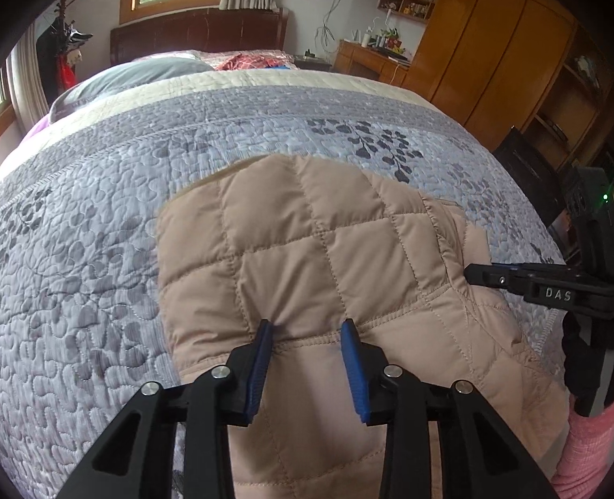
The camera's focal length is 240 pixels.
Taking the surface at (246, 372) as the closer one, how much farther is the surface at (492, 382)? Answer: 2.5 cm
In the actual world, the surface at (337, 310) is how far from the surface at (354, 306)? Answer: 1.0 cm
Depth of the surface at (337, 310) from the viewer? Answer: 12.9 cm
